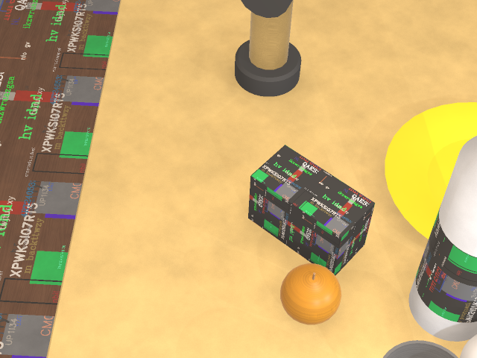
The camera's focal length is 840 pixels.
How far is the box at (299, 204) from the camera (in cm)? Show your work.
True size ≈ 15.2 cm
Opposite edges: (252, 174), (363, 245)
Size in the image = √((363 − 252)² + (245 − 174)²) = 132 px
Distance from the camera = focal length × true size / size in the image = 840 × 15.2 / 132 = 96.7 cm
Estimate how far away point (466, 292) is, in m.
0.814
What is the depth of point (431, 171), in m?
1.028
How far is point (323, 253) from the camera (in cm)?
91.3
